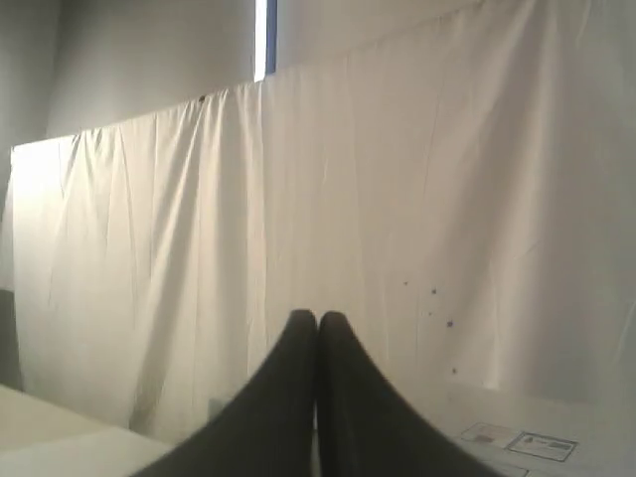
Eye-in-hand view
- Find out if the spot at pixel (259, 457) is farther than 0.04m from the camera
A. No B. Yes
- B
- The spot at pixel (245, 397) further away than the spot at pixel (498, 290)?
A. No B. Yes
- A
- The spot at pixel (548, 277) is how far from the camera?
A. 1.048m B. 0.301m C. 0.692m D. 0.457m
- C
- What's the depth to the spot at pixel (286, 225)?
A. 1.076m B. 0.535m
- A
- Compute the depth of the spot at pixel (491, 294) in camera coordinates.
A. 0.753m B. 1.629m
- A
- The spot at pixel (493, 282) is how far from the camera?
A. 1.302m B. 0.752m
- B
